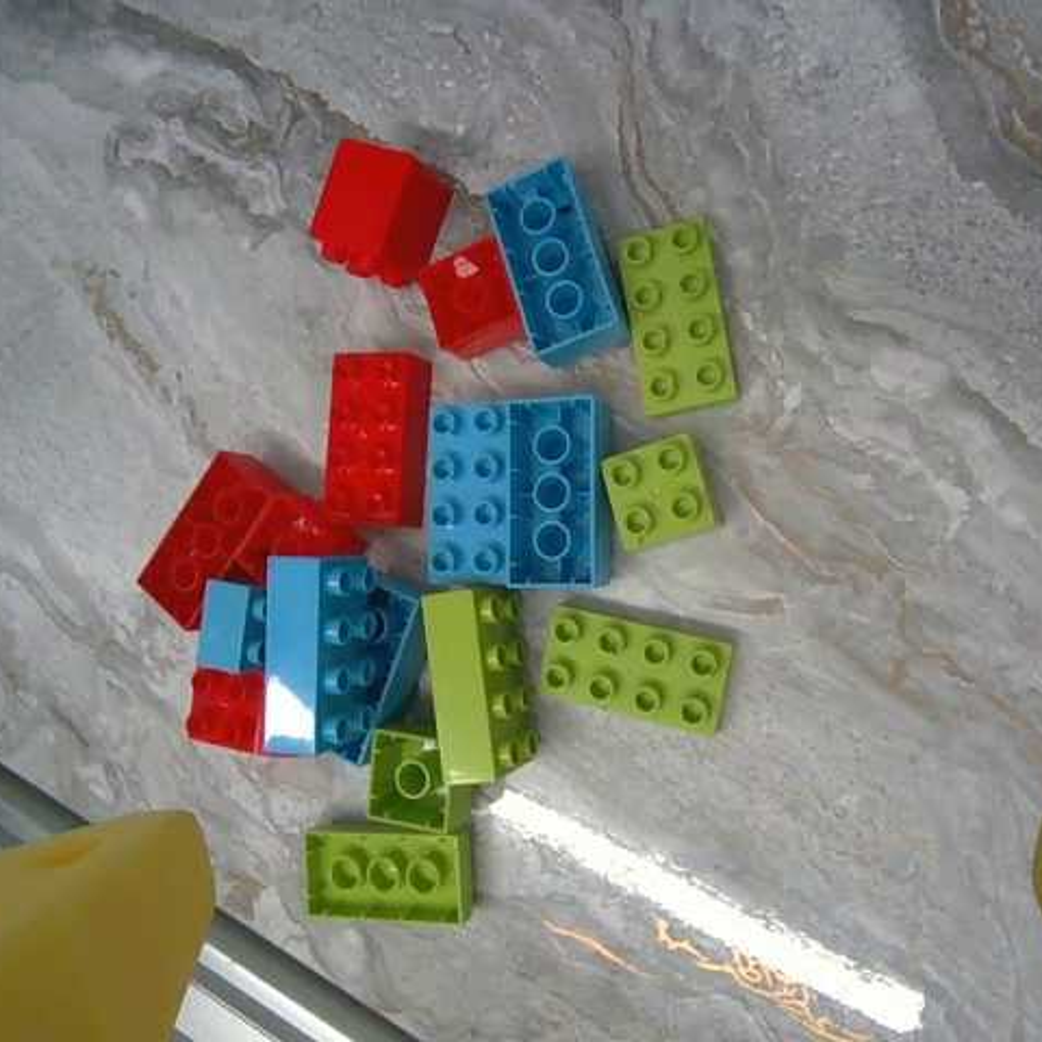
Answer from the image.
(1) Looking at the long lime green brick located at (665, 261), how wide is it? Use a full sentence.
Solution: The true width of the long lime green brick located at (665, 261) is 3cm.
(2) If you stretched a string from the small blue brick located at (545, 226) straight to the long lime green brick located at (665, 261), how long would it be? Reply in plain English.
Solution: Straight-line distance, the small blue brick located at (545, 226) to the long lime green brick located at (665, 261): 4cm.
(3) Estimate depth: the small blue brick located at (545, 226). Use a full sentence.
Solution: The distance from the camera to the small blue brick located at (545, 226) is 29cm.
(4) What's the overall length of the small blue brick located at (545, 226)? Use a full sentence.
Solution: Measured along its longest side, the small blue brick located at (545, 226) is about 7cm.
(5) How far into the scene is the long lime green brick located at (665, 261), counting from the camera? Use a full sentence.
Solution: The depth of the long lime green brick located at (665, 261) is 29cm.
